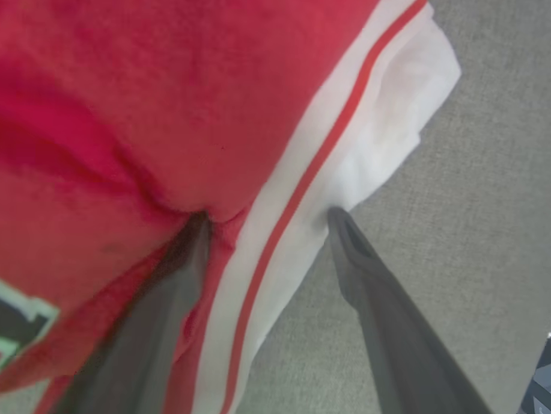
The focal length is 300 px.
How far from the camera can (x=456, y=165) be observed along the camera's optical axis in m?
0.113

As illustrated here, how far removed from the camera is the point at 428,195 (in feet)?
0.369

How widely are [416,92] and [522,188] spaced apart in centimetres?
7.2

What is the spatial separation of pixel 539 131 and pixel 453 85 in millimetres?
53

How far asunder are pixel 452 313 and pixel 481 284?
0.019 m

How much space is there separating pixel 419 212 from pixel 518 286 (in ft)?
0.234

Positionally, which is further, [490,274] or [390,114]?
[490,274]

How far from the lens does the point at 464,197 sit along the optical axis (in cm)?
11.6

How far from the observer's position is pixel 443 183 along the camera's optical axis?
0.370ft

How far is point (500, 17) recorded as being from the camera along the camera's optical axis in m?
0.105

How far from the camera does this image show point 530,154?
120mm

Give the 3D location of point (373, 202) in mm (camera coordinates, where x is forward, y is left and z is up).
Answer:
(109, -37, 2)

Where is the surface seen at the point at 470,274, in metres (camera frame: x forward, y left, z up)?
(0.124, -0.085, -0.029)

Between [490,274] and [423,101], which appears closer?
[423,101]

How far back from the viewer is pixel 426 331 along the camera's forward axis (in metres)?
0.061

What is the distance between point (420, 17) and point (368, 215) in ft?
0.228

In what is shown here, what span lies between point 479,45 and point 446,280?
9.4cm

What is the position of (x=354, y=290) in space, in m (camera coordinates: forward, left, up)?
(0.081, -0.022, -0.023)

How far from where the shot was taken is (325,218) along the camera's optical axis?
0.105 m

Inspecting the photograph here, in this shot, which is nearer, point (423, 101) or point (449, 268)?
point (423, 101)

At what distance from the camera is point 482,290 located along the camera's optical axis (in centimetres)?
12.7
